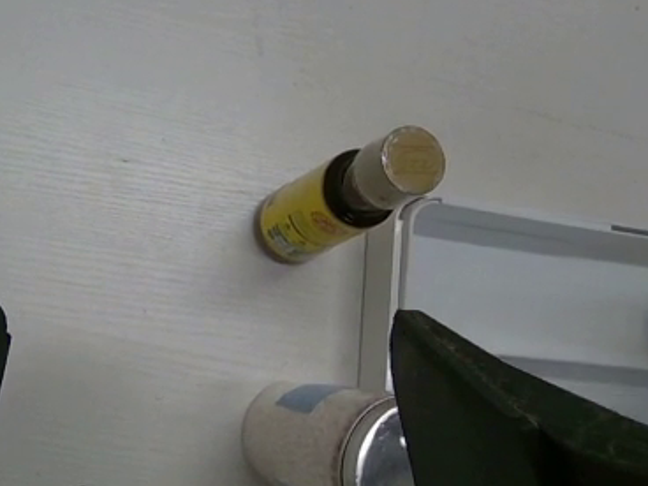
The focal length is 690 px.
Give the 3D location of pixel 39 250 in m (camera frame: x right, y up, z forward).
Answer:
(-0.153, -0.004, 0.355)

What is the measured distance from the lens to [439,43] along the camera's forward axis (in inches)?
18.53

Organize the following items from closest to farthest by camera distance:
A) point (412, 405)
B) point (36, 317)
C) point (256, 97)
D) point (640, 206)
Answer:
point (412, 405) → point (36, 317) → point (256, 97) → point (640, 206)

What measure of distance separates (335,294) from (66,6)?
0.230 metres

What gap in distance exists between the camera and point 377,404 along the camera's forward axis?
267mm

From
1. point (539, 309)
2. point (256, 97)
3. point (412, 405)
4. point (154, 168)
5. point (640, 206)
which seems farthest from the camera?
point (640, 206)

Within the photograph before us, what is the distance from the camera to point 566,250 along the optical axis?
471 millimetres

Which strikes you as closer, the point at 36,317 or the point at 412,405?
the point at 412,405

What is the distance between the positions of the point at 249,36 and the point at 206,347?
7.48 inches

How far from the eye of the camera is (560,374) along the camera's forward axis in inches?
18.06

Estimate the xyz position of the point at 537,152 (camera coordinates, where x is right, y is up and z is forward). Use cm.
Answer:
(14.0, 6.0, 48.6)

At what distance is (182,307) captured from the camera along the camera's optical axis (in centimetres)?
38.0

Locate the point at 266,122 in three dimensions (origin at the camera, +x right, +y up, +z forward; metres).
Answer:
(-0.035, 0.073, 0.416)

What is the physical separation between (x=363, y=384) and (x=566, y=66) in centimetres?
26.9

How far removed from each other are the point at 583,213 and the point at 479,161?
8.3cm

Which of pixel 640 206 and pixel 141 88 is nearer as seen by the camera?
pixel 141 88

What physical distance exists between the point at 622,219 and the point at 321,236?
0.860 feet

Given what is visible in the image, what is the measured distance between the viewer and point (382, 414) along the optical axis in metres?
0.257

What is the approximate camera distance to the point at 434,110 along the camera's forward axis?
46.1cm

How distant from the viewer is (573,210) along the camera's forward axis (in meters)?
0.490

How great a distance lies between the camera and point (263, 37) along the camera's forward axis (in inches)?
16.71

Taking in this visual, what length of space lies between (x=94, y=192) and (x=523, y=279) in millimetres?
271

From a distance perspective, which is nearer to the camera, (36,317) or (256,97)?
(36,317)
